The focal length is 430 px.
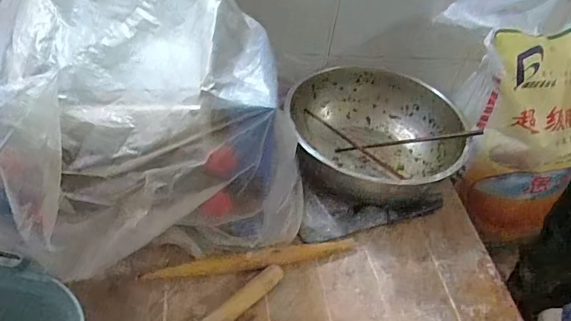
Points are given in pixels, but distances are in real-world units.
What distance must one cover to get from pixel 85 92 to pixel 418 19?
757 millimetres

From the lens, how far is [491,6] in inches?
33.23

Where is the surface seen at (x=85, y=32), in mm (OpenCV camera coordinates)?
(-228, -146, 485)

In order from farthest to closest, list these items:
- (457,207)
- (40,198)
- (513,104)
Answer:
1. (513,104)
2. (457,207)
3. (40,198)

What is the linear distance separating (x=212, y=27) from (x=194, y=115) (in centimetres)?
11.7

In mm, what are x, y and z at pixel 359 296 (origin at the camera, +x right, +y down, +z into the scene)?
(102, 188, 587)

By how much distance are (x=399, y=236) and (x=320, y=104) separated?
297 millimetres

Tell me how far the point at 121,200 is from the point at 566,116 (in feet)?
2.691

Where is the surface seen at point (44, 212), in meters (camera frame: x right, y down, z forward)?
(-0.249, 0.054, 0.441)

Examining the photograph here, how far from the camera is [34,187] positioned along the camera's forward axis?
432 millimetres

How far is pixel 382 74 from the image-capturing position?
2.646 ft

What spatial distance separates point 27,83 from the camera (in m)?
0.430

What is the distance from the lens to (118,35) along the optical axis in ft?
1.623

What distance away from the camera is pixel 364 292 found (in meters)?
0.592

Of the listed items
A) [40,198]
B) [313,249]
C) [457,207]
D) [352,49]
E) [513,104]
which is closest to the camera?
[40,198]

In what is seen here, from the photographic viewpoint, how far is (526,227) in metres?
0.973

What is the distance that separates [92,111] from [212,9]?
179mm

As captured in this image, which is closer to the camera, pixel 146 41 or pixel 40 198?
pixel 40 198

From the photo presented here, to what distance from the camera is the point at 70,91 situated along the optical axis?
1.492 ft

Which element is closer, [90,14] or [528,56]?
[90,14]

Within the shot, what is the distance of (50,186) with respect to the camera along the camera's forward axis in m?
0.440

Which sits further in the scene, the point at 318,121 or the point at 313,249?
the point at 318,121

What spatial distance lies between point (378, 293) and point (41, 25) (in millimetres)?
533
